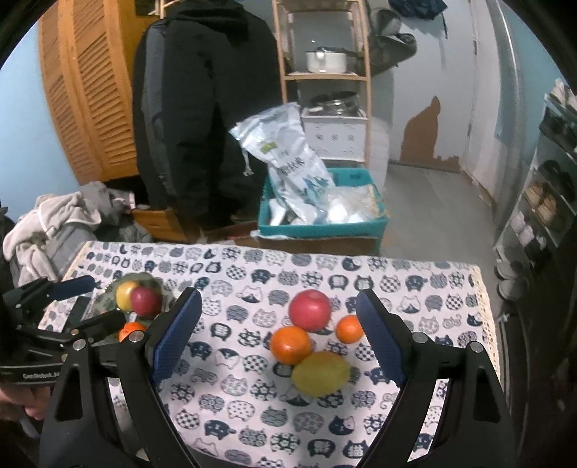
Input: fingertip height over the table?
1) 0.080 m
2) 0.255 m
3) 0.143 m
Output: 2
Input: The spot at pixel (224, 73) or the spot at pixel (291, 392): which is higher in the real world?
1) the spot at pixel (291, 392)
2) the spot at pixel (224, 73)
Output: 2
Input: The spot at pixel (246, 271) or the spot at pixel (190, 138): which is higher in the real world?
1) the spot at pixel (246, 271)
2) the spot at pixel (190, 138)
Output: 2
